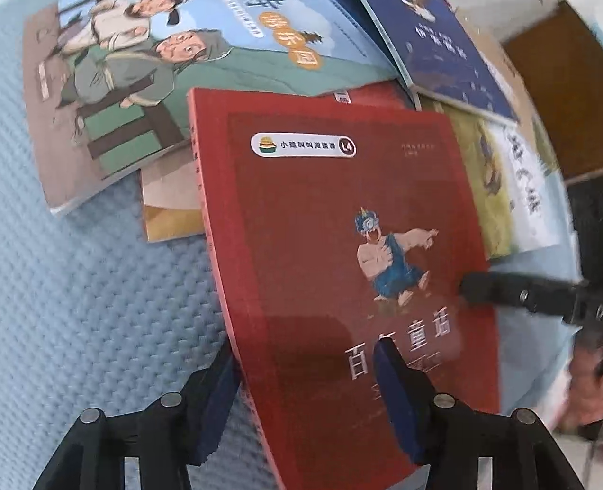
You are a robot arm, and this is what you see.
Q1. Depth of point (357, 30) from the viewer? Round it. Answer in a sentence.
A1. That's 18 cm.

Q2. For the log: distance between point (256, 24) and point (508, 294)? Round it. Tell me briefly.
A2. Around 22 cm.

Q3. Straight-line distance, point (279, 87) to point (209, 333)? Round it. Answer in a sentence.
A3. It comes to 12 cm.

